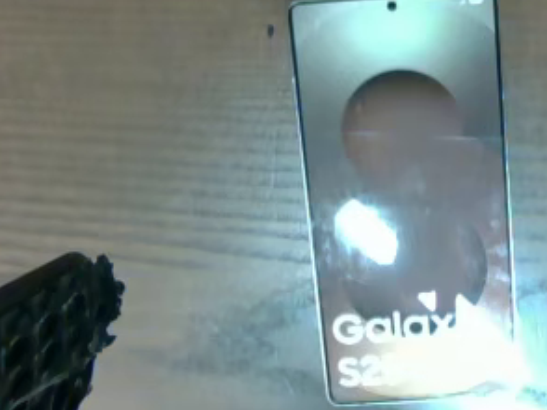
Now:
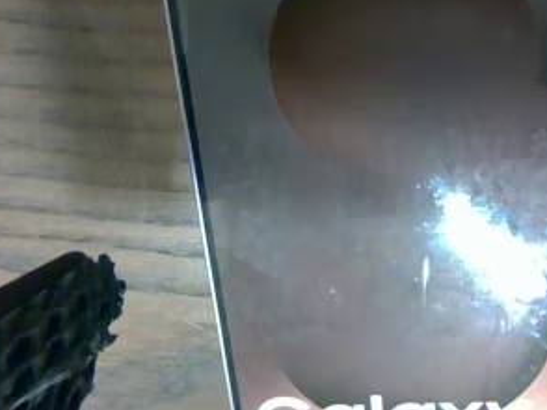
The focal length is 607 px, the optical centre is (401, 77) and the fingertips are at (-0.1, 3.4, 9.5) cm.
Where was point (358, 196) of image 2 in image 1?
[384, 197]
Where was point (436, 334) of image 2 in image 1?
[425, 273]
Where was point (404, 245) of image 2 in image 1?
[407, 222]
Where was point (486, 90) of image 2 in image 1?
[440, 142]
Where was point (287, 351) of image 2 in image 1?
[350, 286]
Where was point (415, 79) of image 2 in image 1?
[407, 138]
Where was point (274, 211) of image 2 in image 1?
[345, 206]
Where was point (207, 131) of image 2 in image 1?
[315, 168]
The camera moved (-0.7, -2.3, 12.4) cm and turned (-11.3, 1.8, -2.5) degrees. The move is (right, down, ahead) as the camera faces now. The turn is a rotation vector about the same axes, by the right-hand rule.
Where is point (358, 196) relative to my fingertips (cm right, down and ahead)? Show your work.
Match in image 1: (384, 197)
Lens distortion: small
Without the rotation = (384, 197) rotated by (11.3, -1.8, 2.5) degrees = (363, 75)
Disparity in y = 75 - 196 = -121 px
Pixels from centre = 75 - 77 = -2 px
Depth = (focal length * move down - pixels from centre * move ahead) / disparity = (607 * (-2.3) - (-2) * 12.4) / (-121) = (-1396.1 - (-24.8)) / (-121) = -1371.3 / (-121) = 11.3 cm
Right of the camera = (x - centre x) * depth / focal length = (358 - 401) * 11.3 / 607 = -0.8 cm
Down from the camera = (y - centre y) * depth / focal length = (196 - 77) * 11.3 / 607 = 2.2 cm
From the fingertips = (right, down, depth) - fingertips = (-0.8, 2.2, 11.3) - (-0.1, 3.4, 9.5) = (-0.7, -1.2, 1.8) cm
If I closed now, would that point be between the fingertips? no
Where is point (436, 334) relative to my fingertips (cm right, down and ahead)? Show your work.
Match in image 1: (425, 273)
Lens distortion: small
Without the rotation = (425, 273) rotated by (11.3, -1.8, 2.5) degrees = (400, 148)
Disparity in y = 148 - 334 = -186 px
Pixels from centre = 148 - 77 = 71 px
Depth = (focal length * move down - pixels from centre * move ahead) / disparity = (607 * (-2.3) - 71 * 12.4) / (-186) = (-1396.1 - 880.4) / (-186) = -2276.5 / (-186) = 12.2 cm
Right of the camera = (x - centre x) * depth / focal length = (436 - 401) * 12.2 / 607 = 0.7 cm
Down from the camera = (y - centre y) * depth / focal length = (334 - 77) * 12.2 / 607 = 5.2 cm
From the fingertips = (right, down, depth) - fingertips = (0.7, 5.2, 12.2) - (-0.1, 3.4, 9.5) = (0.8, 1.8, 2.7) cm
If I closed now, would that point be between the fingertips? no
